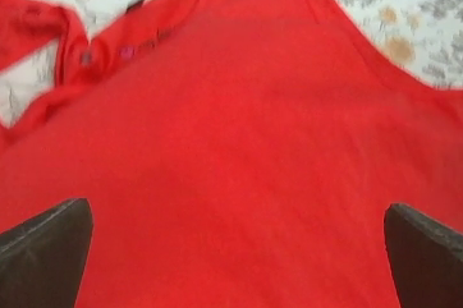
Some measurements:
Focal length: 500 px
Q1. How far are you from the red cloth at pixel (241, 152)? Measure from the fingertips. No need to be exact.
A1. 23cm.

